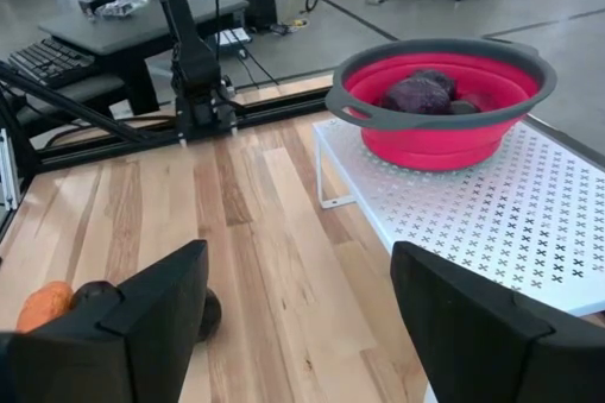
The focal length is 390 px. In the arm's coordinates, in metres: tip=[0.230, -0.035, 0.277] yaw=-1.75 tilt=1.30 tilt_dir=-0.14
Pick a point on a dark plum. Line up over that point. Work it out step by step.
Dark plum: at (424, 93)
Going straight down, the gripper lands: below the image
Error right in the image: about 0.124 m
Error up in the image: about 0.252 m
Image right, in the arm's axes = (cos(yaw), sin(yaw)) = (cos(-1.75), sin(-1.75)) = (-0.178, -0.984)
Image up, in the arm's axes = (-sin(yaw), cos(yaw)) = (0.984, -0.178)
Move = error right * image right + error up * image up = 0.124 * (-0.178, -0.984) + 0.252 * (0.984, -0.178) = (0.226, -0.167) m
New position = tip + move = (0.230, -0.035) + (0.226, -0.167) = (0.456, -0.202) m
Distance to move = sqrt(0.226^2 + (-0.167)^2) = 0.281 m
Lined up before the move (within 0.02 m)? 0.281 >= 0.02, so no
